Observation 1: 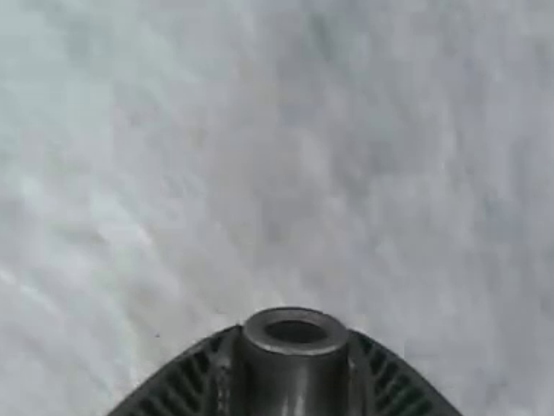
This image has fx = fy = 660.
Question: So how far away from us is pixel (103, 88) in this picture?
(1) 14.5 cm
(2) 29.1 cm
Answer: 1

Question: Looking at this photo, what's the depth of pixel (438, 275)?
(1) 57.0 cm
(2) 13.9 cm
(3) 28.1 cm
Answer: 2

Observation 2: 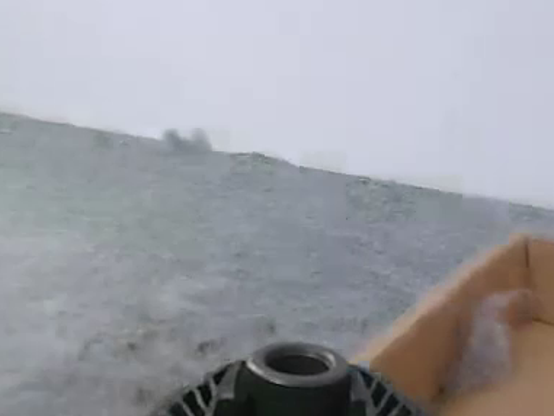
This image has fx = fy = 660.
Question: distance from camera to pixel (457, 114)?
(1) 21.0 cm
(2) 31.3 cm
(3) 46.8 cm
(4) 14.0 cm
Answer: 3

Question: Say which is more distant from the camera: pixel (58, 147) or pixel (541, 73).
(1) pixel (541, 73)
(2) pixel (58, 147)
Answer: 2

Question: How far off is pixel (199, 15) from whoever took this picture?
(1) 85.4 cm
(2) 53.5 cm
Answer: 2

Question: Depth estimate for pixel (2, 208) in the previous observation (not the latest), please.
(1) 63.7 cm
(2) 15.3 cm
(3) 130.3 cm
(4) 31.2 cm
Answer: 2

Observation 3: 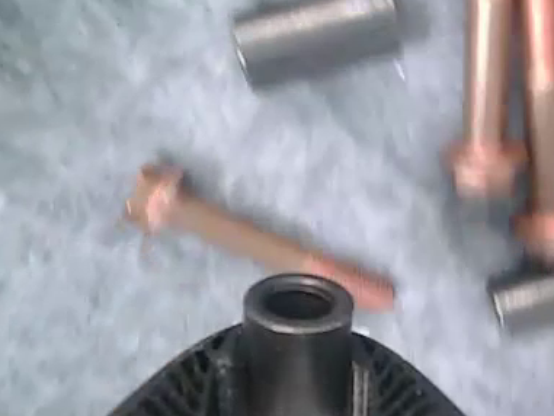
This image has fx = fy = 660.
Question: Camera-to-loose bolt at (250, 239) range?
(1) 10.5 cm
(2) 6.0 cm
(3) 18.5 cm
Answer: 3

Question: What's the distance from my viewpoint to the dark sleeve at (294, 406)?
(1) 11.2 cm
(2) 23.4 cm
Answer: 1

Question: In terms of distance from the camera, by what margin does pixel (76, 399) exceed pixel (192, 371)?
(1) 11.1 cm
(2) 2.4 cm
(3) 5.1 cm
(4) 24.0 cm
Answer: 1

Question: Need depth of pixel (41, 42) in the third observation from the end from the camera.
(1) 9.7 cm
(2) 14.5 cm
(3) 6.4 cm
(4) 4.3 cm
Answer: 2

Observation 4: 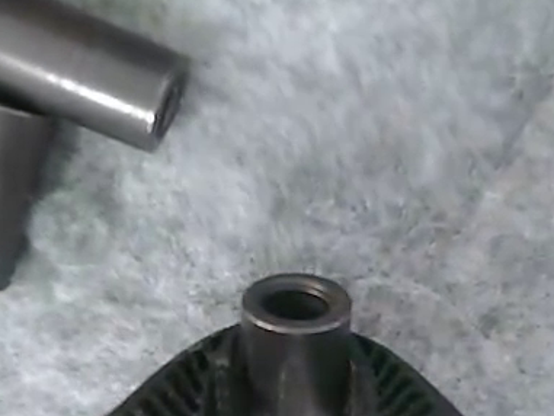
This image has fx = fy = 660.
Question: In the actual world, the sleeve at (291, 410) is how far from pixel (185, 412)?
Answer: 1.9 cm

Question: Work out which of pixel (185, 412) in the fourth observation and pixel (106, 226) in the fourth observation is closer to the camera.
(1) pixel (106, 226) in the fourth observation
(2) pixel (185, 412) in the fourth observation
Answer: 2

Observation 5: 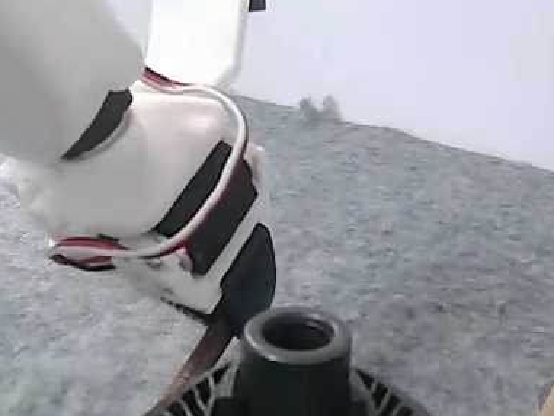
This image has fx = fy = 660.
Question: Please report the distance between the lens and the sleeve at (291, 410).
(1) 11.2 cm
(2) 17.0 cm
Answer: 1

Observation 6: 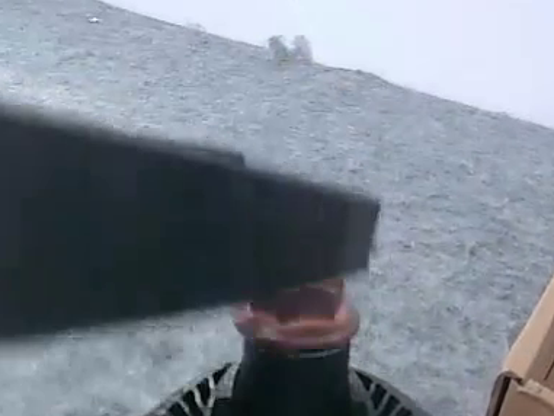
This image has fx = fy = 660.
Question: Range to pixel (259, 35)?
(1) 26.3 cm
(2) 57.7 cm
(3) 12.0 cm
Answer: 2

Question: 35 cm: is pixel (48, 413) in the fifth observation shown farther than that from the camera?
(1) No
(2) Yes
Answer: 1

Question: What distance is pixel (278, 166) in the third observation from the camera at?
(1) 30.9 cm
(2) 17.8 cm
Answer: 2

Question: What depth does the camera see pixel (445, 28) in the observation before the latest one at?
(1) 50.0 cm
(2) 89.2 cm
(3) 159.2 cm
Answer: 1

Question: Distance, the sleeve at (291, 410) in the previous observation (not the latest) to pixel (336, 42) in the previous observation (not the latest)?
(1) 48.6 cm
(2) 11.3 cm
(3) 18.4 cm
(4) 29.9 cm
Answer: 1

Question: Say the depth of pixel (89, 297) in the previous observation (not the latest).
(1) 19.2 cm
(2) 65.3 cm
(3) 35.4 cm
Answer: 3

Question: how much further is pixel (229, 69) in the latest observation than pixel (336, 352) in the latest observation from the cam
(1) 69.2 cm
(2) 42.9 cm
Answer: 2

